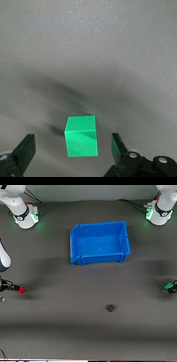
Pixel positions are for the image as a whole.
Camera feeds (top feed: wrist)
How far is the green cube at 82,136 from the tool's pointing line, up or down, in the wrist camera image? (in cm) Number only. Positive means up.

1.1

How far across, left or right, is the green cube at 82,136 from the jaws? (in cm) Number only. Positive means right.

1.0

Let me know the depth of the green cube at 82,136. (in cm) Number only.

16.0

